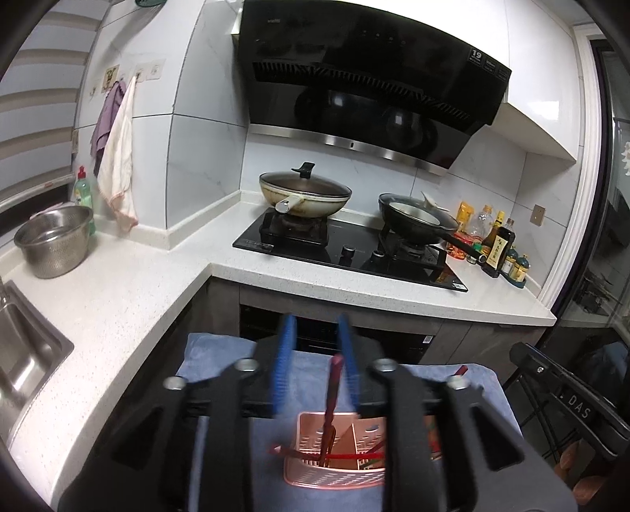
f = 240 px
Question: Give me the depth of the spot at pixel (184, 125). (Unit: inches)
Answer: about 19.5 inches

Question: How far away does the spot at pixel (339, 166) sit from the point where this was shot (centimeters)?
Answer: about 101.3 centimeters

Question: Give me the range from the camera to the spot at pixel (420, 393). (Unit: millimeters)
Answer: about 62 millimeters

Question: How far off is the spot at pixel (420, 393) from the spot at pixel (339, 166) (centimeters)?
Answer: about 104.8 centimeters

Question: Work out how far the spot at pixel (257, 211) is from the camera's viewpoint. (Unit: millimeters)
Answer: about 990 millimeters

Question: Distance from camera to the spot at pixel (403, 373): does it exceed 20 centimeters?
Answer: no

